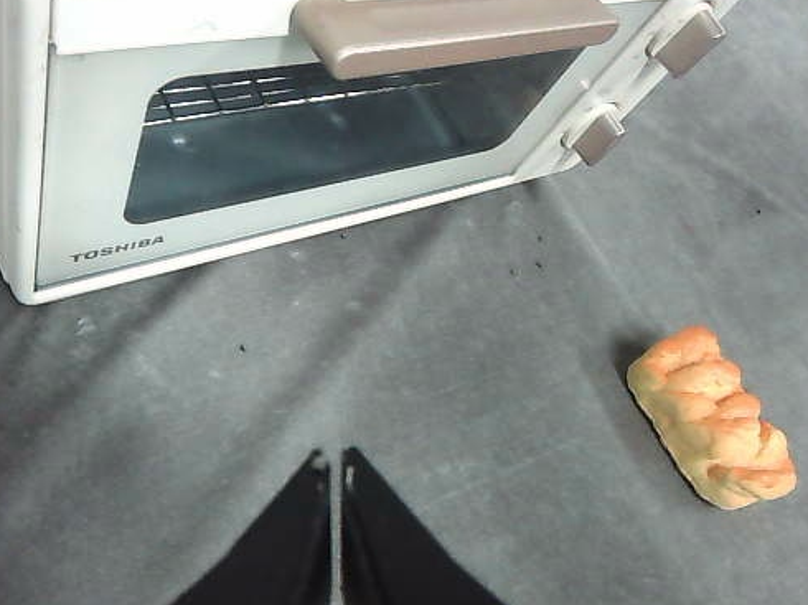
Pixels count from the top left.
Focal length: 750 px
fingers -> the golden-orange bread: lateral, vertical, depth (mm)? Return JSON. Use signs: + is right and up and forward.
Answer:
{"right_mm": 212, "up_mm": -152, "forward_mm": 236}
